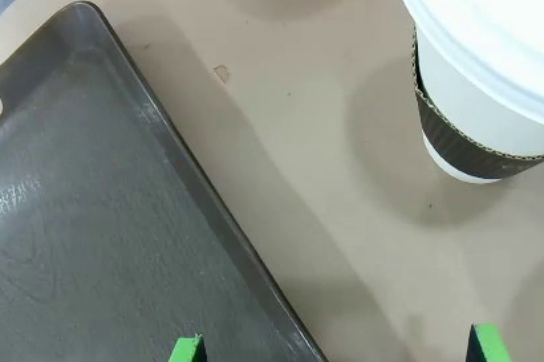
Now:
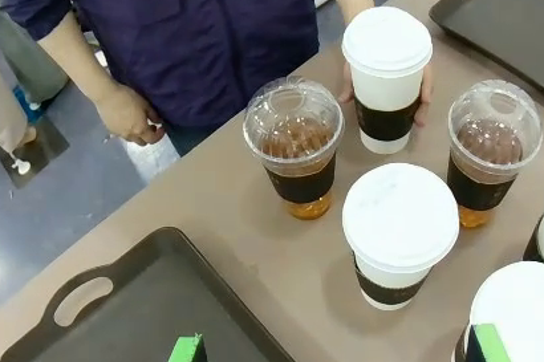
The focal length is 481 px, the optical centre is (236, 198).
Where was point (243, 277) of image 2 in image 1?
[201, 89]
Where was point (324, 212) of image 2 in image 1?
out of view
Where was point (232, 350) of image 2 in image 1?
[169, 225]
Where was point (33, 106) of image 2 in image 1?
out of view
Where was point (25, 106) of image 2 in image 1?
out of view
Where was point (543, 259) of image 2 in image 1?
out of view
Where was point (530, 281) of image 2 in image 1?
out of view
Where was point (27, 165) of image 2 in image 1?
out of view
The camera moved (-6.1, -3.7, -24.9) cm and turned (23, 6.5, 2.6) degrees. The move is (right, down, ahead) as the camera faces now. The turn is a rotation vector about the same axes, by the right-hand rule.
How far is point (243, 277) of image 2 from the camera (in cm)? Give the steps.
Same point in image 1: (201, 89)
Lens distortion: small
Corrected for the turn = (201, 89) rotated by (-23, -6.5, -2.6) degrees = (145, 288)
Shift in x = 145 - 243 = -98 px
Pixels from centre = 145 - 236 = -91 px
Depth = (focal length × move right - pixels from centre × move ahead) / shift = (481 × (-6.1) - (-91) × (-24.9)) / (-98) = (-2934.1 - 2265.9) / (-98) = -5200 / (-98) = 53.1 cm
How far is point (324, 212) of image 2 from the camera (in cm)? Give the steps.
Same point in image 1: out of view, so can't triangulate
Depth by eye ≈ 54.4 cm
